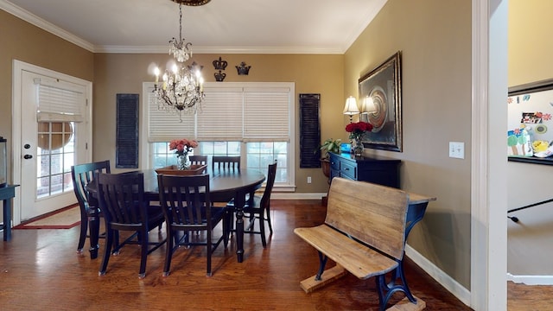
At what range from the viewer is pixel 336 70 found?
4.65m

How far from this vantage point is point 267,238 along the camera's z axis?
9.73 ft

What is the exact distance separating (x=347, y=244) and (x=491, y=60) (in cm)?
150

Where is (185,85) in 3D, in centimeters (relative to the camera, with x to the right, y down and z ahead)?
(-110, -85, 299)

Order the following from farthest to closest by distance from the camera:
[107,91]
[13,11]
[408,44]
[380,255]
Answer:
[107,91] → [13,11] → [408,44] → [380,255]

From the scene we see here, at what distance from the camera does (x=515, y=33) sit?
261cm

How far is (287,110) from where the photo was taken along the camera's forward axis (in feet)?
15.4

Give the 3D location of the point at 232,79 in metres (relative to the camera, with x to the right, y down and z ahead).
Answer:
(-0.83, -1.42, 4.64)

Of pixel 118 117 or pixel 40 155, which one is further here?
pixel 118 117

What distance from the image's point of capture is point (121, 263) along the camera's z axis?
92.5 inches

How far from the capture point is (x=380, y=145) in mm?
2996

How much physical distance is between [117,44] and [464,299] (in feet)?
19.0

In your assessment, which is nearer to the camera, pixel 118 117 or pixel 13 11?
pixel 13 11

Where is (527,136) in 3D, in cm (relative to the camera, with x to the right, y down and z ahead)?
(248, -18, 245)

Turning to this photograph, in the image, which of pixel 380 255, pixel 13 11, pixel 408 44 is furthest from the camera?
pixel 13 11

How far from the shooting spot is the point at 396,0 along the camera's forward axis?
262 cm

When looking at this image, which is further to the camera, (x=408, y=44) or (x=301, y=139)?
(x=301, y=139)

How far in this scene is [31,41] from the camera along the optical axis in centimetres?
347

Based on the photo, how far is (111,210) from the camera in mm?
2104

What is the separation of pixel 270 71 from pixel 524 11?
11.1 feet

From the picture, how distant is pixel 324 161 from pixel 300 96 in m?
1.34

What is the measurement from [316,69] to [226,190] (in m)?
3.36

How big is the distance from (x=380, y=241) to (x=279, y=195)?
10.2ft
